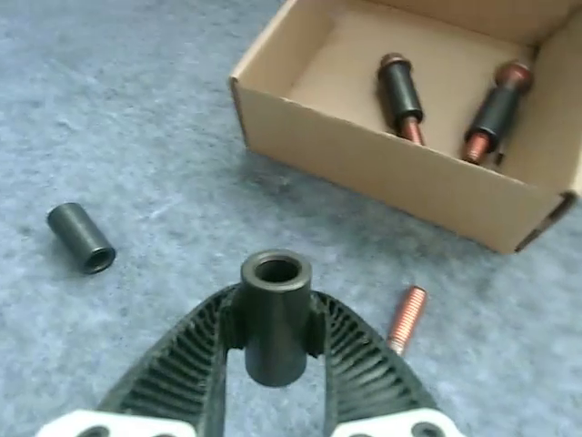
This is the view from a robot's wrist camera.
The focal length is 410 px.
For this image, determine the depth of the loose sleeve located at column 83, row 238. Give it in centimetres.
19.2 cm
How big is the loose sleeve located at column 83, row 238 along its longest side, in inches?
1.5 in
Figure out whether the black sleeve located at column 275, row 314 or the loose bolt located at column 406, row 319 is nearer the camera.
the black sleeve
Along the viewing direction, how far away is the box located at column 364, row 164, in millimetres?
194 mm
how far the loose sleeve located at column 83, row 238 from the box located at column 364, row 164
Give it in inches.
5.3 in
